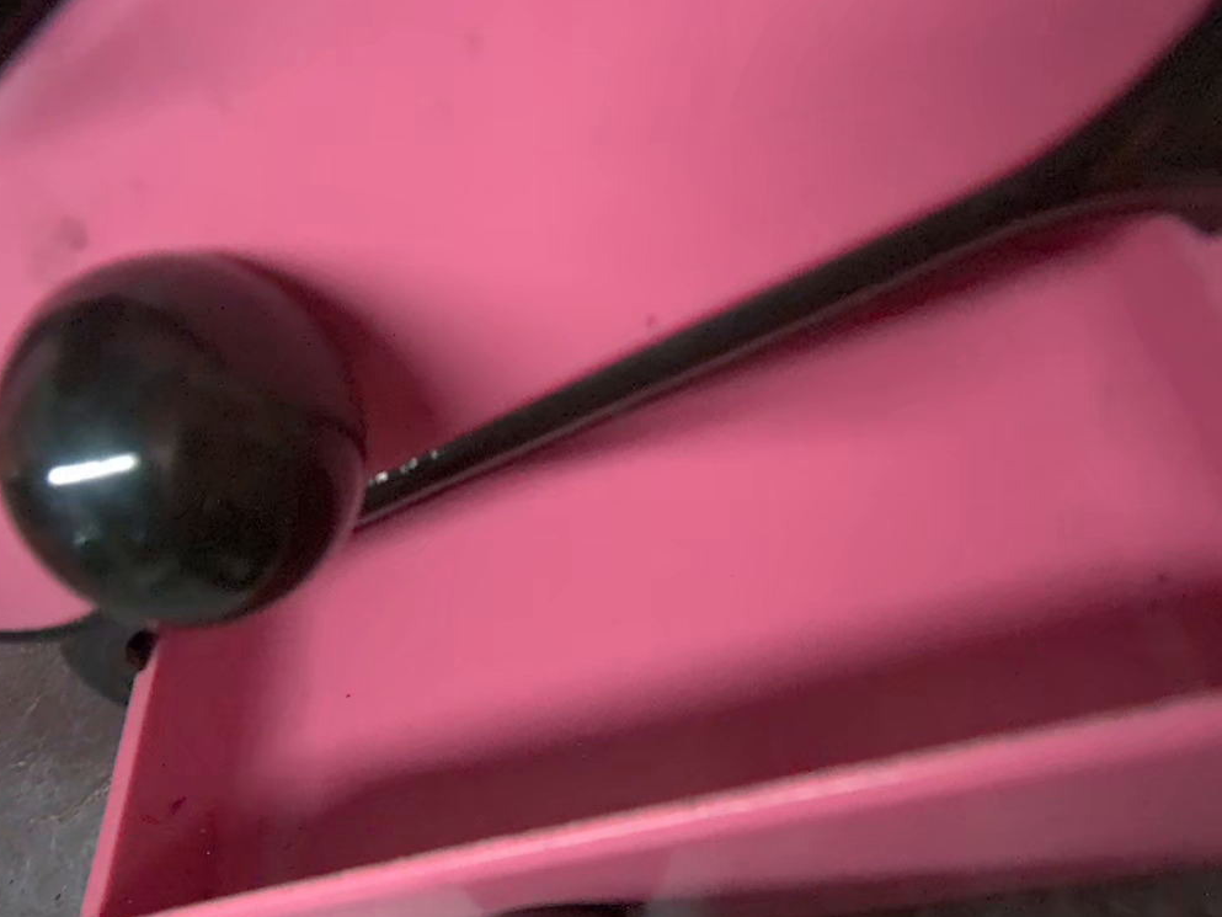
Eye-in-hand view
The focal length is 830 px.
Please say whether the lowest glossy round knob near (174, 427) is narrow enough for gripper fingers that open to 1.3cm. Answer in JSON.
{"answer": false}
The pink case near (1019, 591) is staying where it is; to get the lowest glossy round knob there, must it go farther from the camera or closer to it? Answer in JSON.
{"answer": "farther"}
For the lowest glossy round knob to reach the pink case near (1019, 591), which vertical direction in the image does it need to move? Answer in JSON.
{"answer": "down"}
Which way along the image's horizontal axis does the pink case near (1019, 591) need to go to meet the lowest glossy round knob? Reply with left or right. Answer in JSON.
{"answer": "left"}
